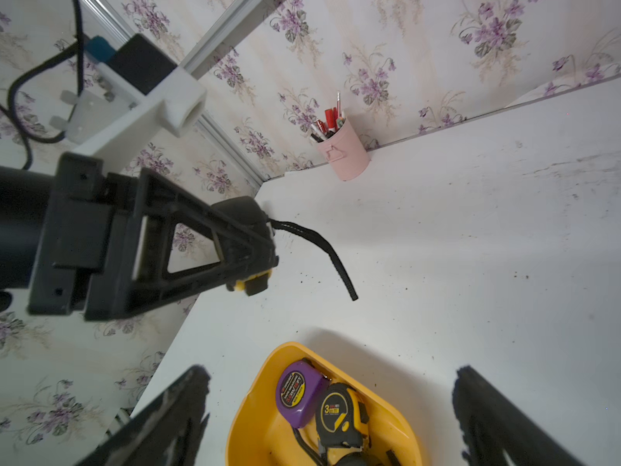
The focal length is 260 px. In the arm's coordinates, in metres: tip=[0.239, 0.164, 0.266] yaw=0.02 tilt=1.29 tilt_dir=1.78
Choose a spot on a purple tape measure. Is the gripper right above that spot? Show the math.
Purple tape measure: at (303, 384)
Spot straight below the gripper: (476, 460)
Error right in the picture ≈ -0.186 m
Error up in the picture ≈ 0.082 m
Picture right, in the arm's axes = (cos(yaw), sin(yaw)) = (cos(0.02), sin(0.02)) = (1.000, 0.020)
Picture up, in the arm's axes = (-sin(yaw), cos(yaw)) = (-0.020, 1.000)
Move = error right · picture right + error up · picture up = -0.186 · (1.000, 0.020) + 0.082 · (-0.020, 1.000) = (-0.188, 0.078) m
Goal = tip + move = (0.239, 0.164) + (-0.188, 0.078) = (0.051, 0.242) m
Length of the move = √((-0.188)² + 0.078²) = 0.204 m
Lined up (within 0.02 m)? 0.204 ≥ 0.02, so no
